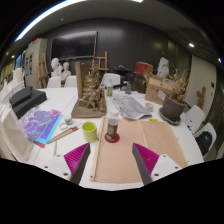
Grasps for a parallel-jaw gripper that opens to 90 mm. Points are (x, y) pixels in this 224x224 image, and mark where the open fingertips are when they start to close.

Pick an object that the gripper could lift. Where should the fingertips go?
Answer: [[105, 115], [122, 118]]

